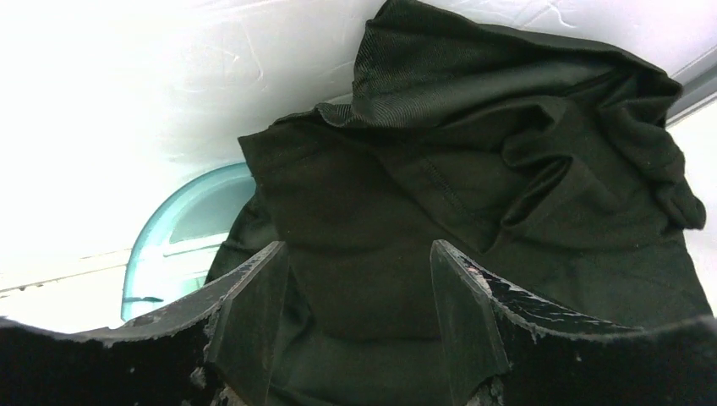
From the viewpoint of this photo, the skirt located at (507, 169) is 22.2cm away.
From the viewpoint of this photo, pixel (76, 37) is 12.8cm away.
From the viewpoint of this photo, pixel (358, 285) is 22.3cm away.
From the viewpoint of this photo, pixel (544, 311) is 7.8cm away.
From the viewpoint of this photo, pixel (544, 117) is 18.5cm away.
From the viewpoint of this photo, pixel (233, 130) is 20.7cm away.
